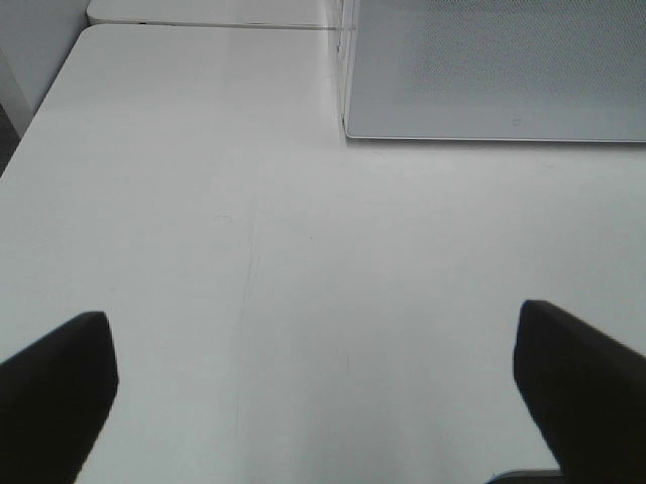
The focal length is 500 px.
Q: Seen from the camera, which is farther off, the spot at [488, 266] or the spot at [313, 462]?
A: spot at [488, 266]
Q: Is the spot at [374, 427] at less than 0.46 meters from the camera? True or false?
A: true
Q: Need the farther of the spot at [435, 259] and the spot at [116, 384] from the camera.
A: spot at [435, 259]
